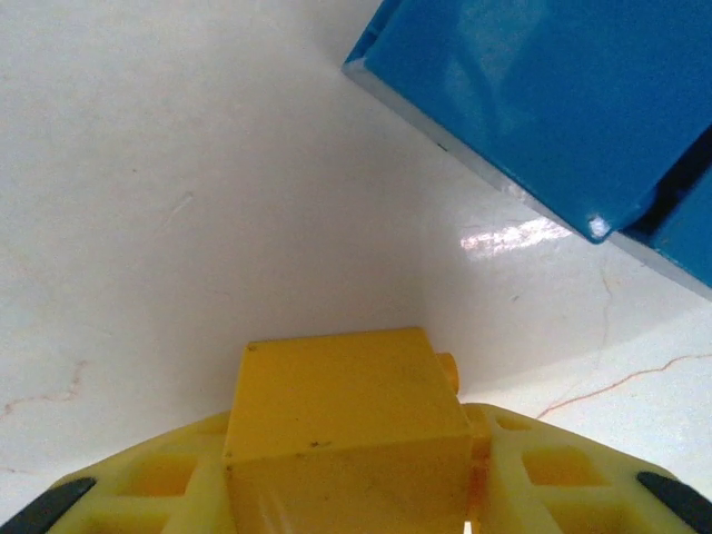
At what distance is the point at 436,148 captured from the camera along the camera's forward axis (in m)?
0.081

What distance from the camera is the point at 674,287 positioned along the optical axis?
3.92 inches

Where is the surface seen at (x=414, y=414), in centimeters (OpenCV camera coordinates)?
(1.0, 2.4, 7.2)

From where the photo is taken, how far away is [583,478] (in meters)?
0.064

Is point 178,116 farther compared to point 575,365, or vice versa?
point 575,365

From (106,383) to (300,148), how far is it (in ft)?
0.213

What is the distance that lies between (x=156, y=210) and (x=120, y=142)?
13mm

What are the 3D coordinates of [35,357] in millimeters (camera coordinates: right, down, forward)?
(-66, 19, 88)

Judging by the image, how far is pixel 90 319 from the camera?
86mm

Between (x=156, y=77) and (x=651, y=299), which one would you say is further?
(x=651, y=299)

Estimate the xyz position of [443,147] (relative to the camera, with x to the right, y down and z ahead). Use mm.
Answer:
(15, -21, 78)

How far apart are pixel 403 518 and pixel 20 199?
0.086 m

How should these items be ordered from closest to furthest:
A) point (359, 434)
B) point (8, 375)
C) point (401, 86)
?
point (401, 86), point (359, 434), point (8, 375)

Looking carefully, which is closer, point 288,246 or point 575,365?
point 288,246

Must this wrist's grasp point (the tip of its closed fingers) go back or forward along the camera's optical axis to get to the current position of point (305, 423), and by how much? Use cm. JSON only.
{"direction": "back", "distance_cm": 2.2}

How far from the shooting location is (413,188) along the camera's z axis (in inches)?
3.28

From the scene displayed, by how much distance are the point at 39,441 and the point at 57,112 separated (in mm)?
72

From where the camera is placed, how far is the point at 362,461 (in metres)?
0.068

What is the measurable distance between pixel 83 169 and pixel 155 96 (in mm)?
18

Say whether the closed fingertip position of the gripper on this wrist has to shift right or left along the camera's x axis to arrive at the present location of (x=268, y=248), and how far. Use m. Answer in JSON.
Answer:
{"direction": "left", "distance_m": 0.019}

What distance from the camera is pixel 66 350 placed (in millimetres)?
88

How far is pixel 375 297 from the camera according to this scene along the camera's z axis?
0.092m

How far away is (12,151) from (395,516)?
0.089 metres

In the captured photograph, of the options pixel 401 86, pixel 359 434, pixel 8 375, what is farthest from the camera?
pixel 8 375

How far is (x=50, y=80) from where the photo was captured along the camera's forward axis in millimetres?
69

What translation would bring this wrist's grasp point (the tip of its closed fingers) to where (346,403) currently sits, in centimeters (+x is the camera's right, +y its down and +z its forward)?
(-0.3, -1.1, -1.9)

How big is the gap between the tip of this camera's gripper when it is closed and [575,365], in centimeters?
5.4
